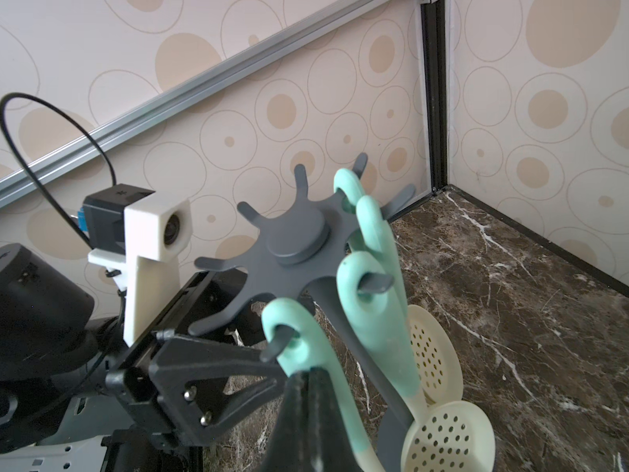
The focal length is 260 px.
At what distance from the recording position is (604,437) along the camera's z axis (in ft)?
1.046

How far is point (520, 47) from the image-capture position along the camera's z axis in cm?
41.2

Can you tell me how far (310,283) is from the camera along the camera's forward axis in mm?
95

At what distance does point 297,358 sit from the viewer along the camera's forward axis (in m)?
0.088

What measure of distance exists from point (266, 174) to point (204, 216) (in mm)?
155

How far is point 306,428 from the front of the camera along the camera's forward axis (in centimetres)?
7.0

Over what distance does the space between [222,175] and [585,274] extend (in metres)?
0.654

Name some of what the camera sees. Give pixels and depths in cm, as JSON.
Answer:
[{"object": "rack", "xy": [297, 241], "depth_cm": 10.3}, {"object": "desk", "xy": [546, 306], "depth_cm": 42.9}]

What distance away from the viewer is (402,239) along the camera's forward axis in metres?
0.615

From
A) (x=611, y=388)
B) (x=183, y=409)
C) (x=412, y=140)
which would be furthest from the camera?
(x=412, y=140)

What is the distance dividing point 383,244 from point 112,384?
159mm

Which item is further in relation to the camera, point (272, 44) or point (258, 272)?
point (272, 44)

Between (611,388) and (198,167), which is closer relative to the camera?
(611,388)

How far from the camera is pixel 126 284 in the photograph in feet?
0.512

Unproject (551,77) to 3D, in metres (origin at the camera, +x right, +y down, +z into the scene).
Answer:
(0.350, -0.218, 0.395)

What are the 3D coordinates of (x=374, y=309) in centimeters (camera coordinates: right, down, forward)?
(2.0, 2.3, 9.0)

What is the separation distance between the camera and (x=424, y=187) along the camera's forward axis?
2.435 feet

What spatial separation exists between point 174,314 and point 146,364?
3.0cm
